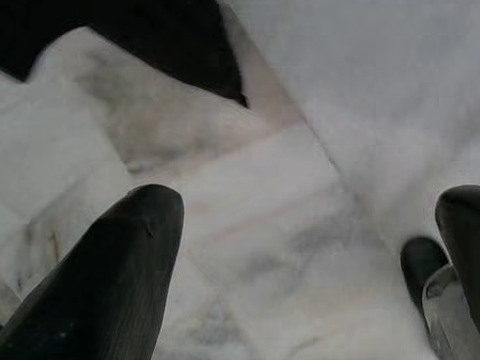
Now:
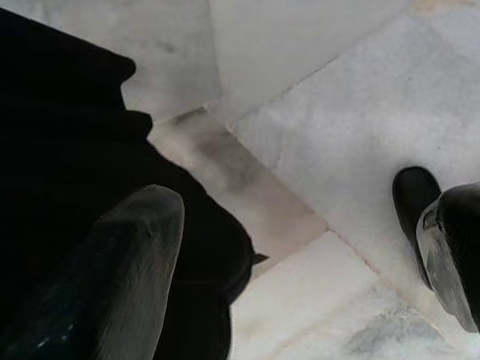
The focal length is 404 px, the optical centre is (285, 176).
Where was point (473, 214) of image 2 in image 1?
on the gripper
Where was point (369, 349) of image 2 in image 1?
[312, 250]
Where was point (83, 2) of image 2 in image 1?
out of view
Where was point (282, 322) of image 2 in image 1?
[232, 205]
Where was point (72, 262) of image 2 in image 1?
on the gripper
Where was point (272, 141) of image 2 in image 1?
[268, 24]
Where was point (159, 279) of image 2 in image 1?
on the gripper
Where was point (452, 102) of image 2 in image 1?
[451, 20]
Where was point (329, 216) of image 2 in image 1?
[305, 107]
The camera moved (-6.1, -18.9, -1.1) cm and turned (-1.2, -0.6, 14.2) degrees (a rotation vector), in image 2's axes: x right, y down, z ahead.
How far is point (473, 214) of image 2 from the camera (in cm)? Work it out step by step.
Same point in image 1: it moves with the camera, so can't triangulate
Estimated depth ≈ 8.4 cm
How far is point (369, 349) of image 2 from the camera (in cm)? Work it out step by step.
Same point in image 1: (312, 250)
Lens distortion: small
Without the rotation = (312, 250) rotated by (1.2, 0.6, -14.2) degrees = (332, 232)
Disparity in y = 232 − 349 = -117 px
Pixels from centre = 232 − 176 = 56 px
Depth = (focal length × move down − pixels from centre × move ahead) / disparity = (404 × (-18.9) − 56 × (-1.1)) / (-117) = (-7635.6 − (-61.6)) / (-117) = -7574 / (-117) = 64.7 cm
